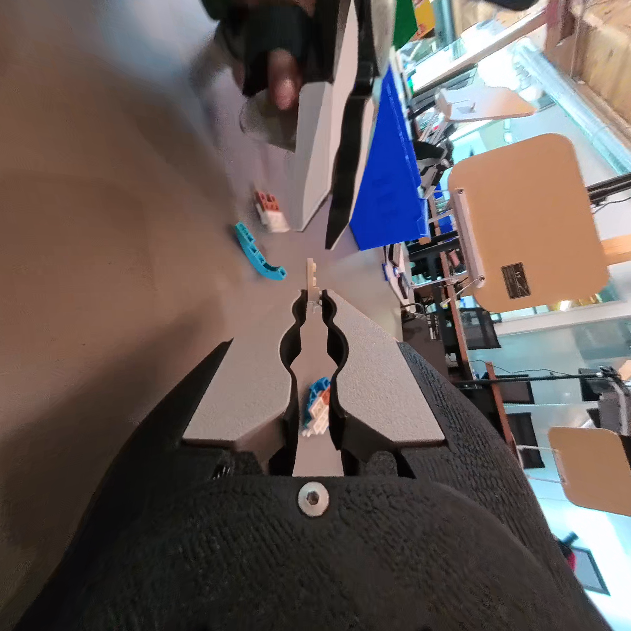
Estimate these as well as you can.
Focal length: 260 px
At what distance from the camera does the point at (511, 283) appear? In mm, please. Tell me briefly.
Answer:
Roughly 545 millimeters.
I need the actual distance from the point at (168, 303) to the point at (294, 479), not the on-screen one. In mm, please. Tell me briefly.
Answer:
Roughly 114 millimeters in a straight line.
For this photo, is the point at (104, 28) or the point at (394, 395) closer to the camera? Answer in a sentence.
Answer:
Pretty sure it's the point at (394, 395).
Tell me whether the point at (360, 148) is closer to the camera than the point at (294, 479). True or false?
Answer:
false
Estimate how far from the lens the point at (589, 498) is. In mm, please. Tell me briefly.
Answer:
Depth: 1152 millimeters.
